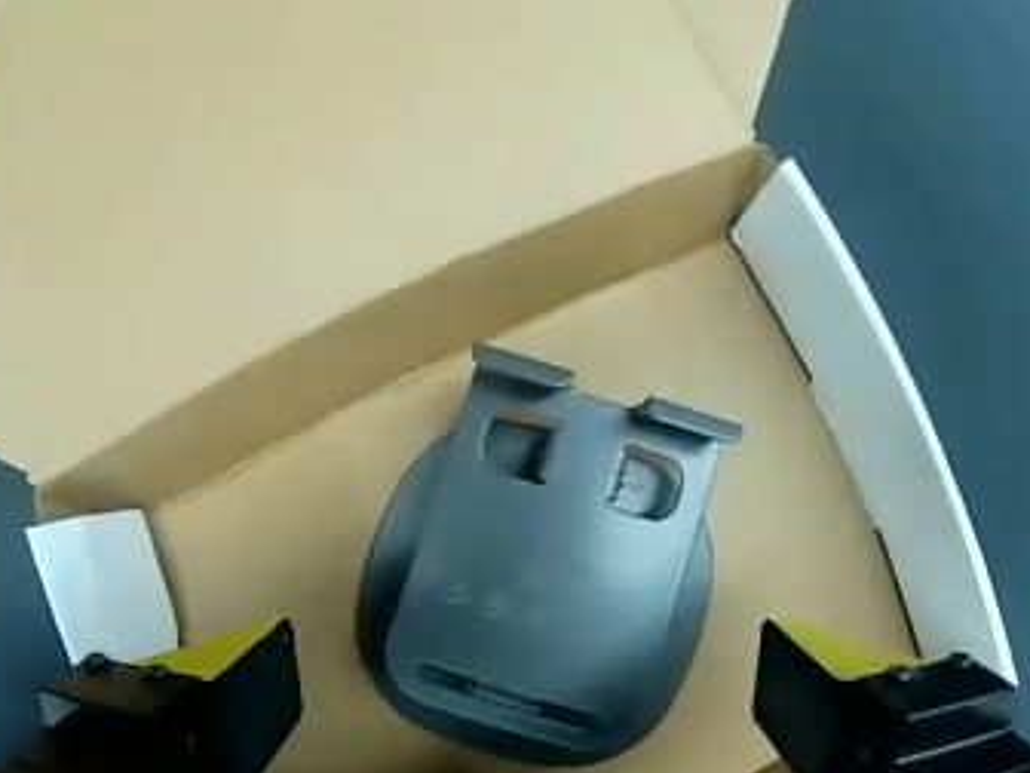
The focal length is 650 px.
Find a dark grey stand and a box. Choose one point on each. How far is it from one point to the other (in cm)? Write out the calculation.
Dark grey stand: pixel (534, 599), depth ≈ 13.5 cm
Box: pixel (317, 115), depth ≈ 12.6 cm
Offset in the image plane ≈ 11.6 cm
Depth offset = 13.5 − 12.6 = 0.9 cm
Distance = √(offset in the image plane² + depth offset²) = √(11.6² + 0.9²) = 11.6 cm
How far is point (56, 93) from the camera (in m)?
0.12
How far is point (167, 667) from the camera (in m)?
0.08
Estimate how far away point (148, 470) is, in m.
0.14
